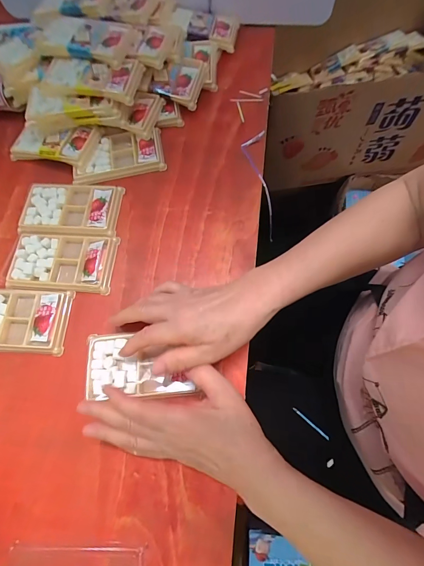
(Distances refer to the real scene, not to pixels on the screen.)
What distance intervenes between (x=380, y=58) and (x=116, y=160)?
0.89 meters

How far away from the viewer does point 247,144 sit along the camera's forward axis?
44.1 centimetres

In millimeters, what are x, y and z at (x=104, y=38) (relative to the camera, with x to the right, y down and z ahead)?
(-155, -350, 428)

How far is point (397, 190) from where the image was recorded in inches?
12.11

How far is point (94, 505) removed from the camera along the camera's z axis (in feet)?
0.98

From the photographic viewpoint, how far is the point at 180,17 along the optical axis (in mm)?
512

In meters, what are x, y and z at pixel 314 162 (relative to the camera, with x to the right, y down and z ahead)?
(0.267, -0.312, 0.775)

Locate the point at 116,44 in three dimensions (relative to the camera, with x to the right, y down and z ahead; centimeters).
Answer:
(-13.5, -33.7, 42.2)

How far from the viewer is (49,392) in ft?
1.12

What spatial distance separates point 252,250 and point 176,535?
0.31 meters

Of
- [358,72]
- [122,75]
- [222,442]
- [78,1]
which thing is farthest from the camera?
[358,72]

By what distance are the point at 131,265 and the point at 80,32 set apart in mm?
349

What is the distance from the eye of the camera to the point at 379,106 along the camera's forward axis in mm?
643

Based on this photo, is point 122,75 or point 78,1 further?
point 78,1

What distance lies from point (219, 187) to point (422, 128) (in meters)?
0.62

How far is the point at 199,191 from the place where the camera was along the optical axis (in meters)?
0.42

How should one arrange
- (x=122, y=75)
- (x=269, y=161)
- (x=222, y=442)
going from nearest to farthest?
(x=222, y=442) → (x=122, y=75) → (x=269, y=161)

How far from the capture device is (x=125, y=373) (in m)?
0.33

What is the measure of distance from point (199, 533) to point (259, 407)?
0.20 m

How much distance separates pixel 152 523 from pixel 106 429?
0.11m

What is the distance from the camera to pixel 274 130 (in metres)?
0.66

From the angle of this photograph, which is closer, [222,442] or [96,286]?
[222,442]

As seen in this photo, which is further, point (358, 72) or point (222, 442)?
point (358, 72)
